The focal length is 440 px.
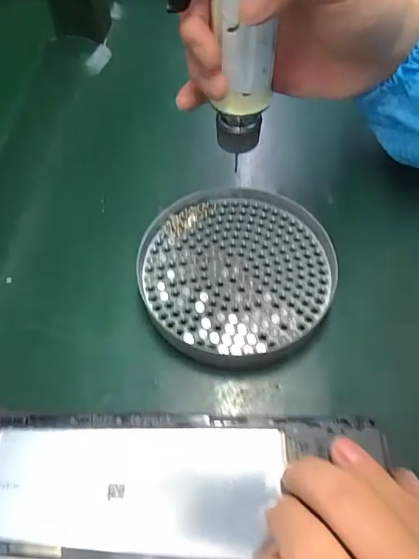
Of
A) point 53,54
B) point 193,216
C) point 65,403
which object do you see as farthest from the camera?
point 53,54

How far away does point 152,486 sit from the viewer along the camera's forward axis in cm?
18.7

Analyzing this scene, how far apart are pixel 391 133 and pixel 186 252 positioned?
0.148 meters

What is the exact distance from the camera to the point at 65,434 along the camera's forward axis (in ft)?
0.653

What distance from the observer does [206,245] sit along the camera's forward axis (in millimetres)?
270

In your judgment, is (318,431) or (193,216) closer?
(318,431)

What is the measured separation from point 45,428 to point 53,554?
2.00 inches

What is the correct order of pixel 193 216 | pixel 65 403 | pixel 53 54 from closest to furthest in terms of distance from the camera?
pixel 65 403 < pixel 193 216 < pixel 53 54

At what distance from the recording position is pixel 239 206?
28.5 centimetres

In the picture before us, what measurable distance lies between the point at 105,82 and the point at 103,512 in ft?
1.112

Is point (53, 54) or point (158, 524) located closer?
point (158, 524)

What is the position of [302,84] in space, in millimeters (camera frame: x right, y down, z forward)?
(53, -110, 246)

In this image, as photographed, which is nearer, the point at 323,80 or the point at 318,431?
the point at 318,431

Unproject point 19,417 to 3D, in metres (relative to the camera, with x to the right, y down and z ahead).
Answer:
(-0.089, 0.064, 0.203)

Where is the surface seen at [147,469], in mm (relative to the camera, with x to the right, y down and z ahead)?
(-27, 83, 191)

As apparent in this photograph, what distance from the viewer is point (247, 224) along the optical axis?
0.911ft

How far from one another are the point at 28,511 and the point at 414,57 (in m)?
0.279

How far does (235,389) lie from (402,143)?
0.594ft

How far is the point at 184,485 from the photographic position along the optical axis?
0.609 ft

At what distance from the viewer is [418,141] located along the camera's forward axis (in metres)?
0.257

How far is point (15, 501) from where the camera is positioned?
18.4cm

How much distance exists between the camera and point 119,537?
17.7cm

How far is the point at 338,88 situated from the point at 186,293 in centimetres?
14.2
